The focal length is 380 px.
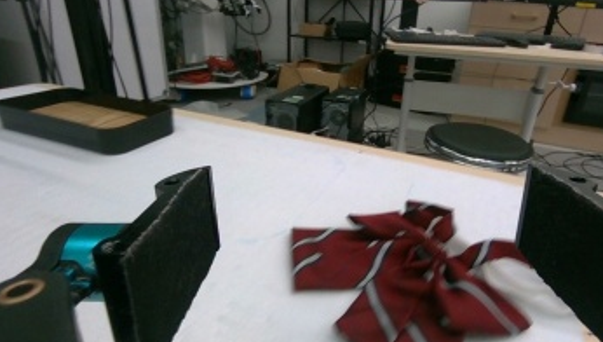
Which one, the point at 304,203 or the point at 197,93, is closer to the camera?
the point at 304,203

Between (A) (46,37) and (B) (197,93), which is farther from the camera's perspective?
(B) (197,93)

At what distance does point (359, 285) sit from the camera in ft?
0.760

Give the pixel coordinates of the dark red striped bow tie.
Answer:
[410,281]

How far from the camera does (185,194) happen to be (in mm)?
84

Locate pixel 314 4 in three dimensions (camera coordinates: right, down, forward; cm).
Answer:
(12.1, -147.6, 335.5)

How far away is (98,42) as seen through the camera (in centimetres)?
137.0

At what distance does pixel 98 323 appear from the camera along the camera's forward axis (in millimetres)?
212

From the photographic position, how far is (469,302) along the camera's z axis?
201mm

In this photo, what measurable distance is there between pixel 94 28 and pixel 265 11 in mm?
2376

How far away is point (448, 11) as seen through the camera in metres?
2.657

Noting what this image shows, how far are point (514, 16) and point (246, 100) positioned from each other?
1.951m

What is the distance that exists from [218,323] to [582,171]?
2.401 meters

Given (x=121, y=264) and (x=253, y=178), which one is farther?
(x=253, y=178)

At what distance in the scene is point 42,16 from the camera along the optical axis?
128.0 centimetres

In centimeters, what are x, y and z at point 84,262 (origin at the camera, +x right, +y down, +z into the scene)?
(-3.9, 1.7, 7.1)

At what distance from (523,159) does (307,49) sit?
8.963 ft

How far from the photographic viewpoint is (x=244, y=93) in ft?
10.283
